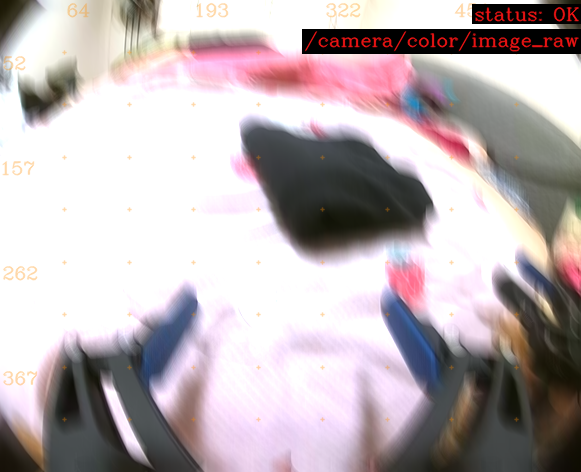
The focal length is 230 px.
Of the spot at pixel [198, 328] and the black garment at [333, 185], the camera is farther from the black garment at [333, 185].
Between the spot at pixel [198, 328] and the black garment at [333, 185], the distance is 16.4 cm.
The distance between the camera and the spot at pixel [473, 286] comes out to 20.8 cm.
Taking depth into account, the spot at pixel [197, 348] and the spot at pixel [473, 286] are 29.9 cm apart.
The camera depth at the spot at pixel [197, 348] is 12.4 cm.
